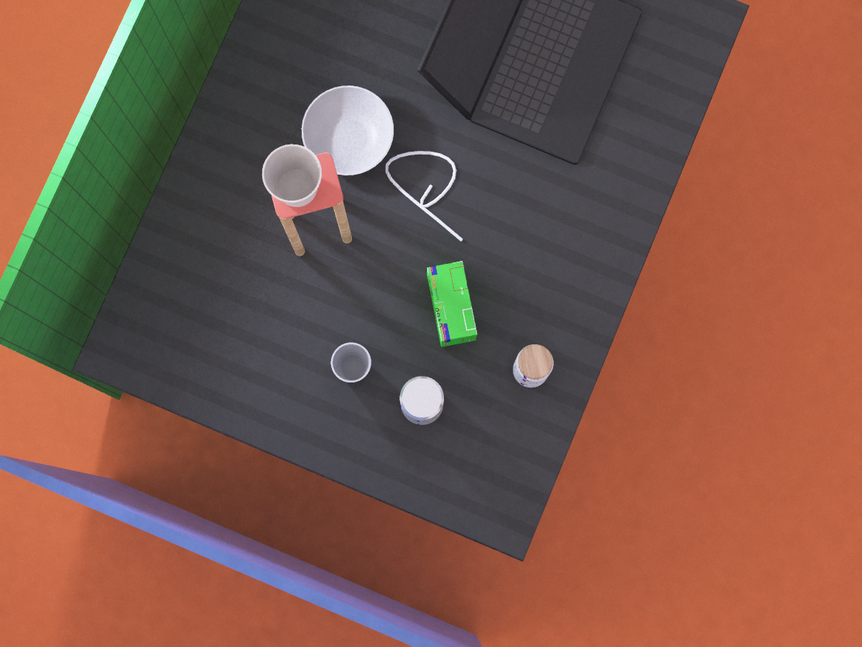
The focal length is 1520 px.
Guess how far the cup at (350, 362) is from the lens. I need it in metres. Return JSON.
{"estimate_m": 2.66}
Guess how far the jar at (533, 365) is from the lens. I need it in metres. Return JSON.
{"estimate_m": 2.54}
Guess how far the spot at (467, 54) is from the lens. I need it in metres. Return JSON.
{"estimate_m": 2.66}
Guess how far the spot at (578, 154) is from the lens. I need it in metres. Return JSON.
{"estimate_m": 2.71}
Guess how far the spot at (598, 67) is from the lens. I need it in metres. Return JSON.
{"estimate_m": 2.73}
